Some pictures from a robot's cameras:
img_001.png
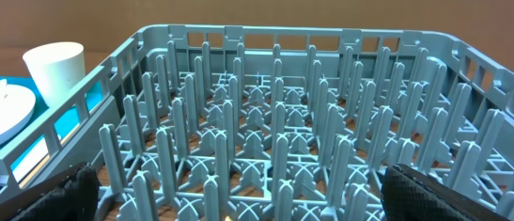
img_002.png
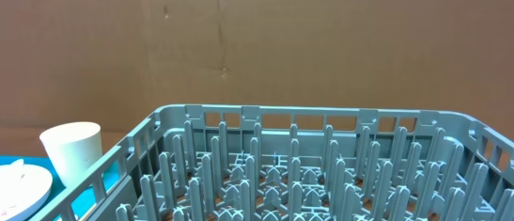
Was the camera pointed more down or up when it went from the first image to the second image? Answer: up
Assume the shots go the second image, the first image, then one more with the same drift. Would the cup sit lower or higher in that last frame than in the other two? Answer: higher
